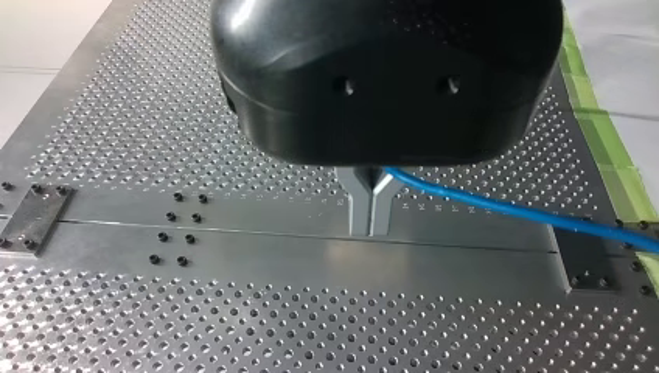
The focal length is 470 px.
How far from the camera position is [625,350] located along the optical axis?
460 mm

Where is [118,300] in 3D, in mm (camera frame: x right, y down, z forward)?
(-221, 102, 485)

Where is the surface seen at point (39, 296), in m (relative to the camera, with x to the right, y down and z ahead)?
(-0.303, 0.097, 0.486)

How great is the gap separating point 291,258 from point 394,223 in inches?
5.08

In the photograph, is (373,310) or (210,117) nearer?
(373,310)

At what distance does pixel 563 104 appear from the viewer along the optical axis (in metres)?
0.709

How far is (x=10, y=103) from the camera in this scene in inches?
29.01

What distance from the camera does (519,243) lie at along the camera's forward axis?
21.35 inches

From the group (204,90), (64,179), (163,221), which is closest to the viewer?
(163,221)

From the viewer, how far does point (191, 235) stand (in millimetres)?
537

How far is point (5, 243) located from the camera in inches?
20.51

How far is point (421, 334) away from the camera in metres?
0.470

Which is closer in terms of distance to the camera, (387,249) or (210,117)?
(387,249)

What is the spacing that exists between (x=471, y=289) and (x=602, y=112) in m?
0.388

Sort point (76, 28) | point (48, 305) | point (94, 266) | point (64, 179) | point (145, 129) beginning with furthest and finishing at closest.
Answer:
point (76, 28), point (145, 129), point (64, 179), point (94, 266), point (48, 305)

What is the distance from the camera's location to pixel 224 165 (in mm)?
613

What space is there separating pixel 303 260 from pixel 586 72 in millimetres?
574

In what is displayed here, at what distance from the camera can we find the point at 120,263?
513mm

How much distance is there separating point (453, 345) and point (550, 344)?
0.313 ft

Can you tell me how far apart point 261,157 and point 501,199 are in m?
0.310

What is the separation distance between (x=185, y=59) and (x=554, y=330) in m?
0.652

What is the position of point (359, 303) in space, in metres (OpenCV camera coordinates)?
(0.026, 0.106, 0.487)

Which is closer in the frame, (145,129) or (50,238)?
(50,238)
